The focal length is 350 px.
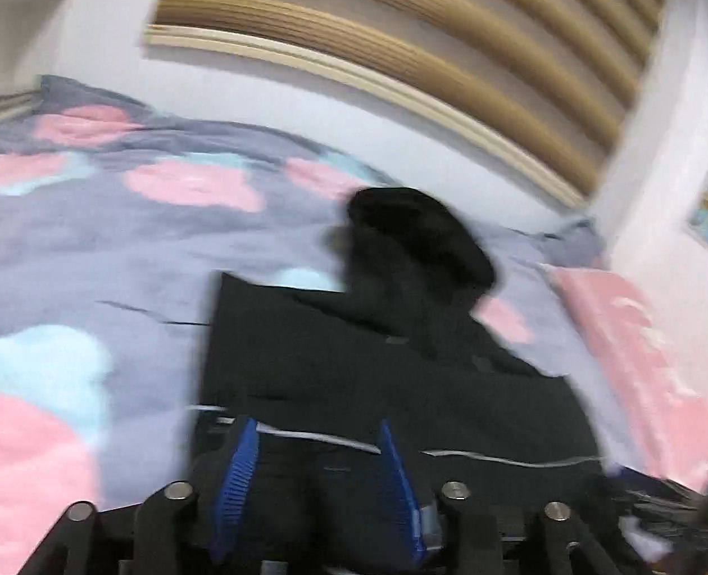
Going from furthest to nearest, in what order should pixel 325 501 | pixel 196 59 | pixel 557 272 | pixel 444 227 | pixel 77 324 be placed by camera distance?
pixel 557 272 → pixel 196 59 → pixel 444 227 → pixel 77 324 → pixel 325 501

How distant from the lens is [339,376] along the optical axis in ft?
0.90

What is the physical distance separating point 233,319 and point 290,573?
202 mm

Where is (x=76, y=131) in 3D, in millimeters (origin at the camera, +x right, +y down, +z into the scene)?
(-602, -384, 538)

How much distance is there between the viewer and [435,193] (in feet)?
3.06

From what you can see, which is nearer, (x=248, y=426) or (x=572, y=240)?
(x=248, y=426)

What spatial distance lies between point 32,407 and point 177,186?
39.1 centimetres

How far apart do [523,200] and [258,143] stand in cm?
76.6

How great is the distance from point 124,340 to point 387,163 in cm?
79.4

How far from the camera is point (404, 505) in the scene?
74 millimetres

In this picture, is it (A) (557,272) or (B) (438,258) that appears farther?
(A) (557,272)

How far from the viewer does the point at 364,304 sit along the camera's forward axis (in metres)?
0.37

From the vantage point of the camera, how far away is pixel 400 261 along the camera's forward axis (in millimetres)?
486

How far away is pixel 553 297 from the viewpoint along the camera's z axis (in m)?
0.78

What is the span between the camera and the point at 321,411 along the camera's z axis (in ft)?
0.78

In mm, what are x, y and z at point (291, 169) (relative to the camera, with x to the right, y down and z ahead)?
(-125, -248, 687)

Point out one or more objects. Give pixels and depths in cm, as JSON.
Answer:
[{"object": "jacket", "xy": [385, 376], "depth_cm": 29.7}, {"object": "slatted headboard", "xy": [441, 50], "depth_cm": 68.7}, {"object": "bed cover", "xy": [48, 297], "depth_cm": 21.5}]

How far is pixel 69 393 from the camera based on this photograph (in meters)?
0.17
